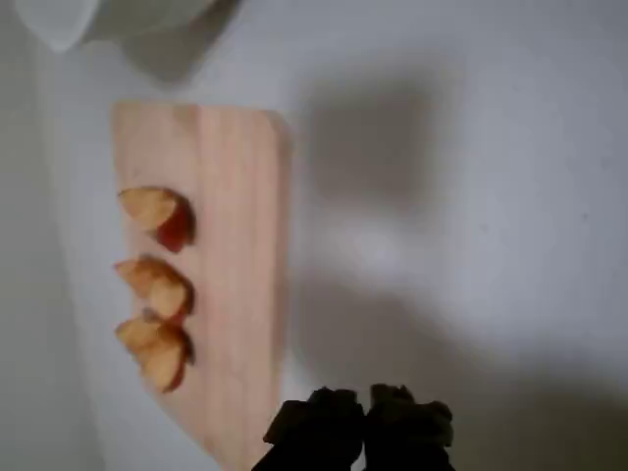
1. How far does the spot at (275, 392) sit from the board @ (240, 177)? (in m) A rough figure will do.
roughly 0.12 m
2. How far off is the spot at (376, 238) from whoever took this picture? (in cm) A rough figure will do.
roughly 13 cm
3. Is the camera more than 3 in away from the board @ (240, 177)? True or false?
true
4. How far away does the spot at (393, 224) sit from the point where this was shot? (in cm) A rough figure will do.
roughly 12 cm
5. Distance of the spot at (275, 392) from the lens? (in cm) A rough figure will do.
roughly 18 cm
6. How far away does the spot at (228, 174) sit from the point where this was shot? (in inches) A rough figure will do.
roughly 6 in
